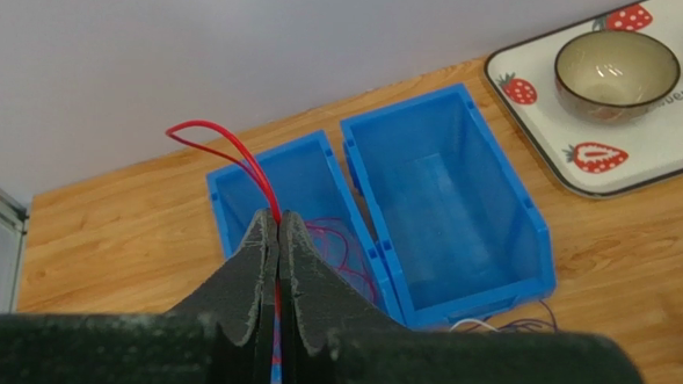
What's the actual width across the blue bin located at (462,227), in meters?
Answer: 0.15 m
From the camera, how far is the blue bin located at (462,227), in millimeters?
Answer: 599 mm
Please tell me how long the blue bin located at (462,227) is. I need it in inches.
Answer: 10 in
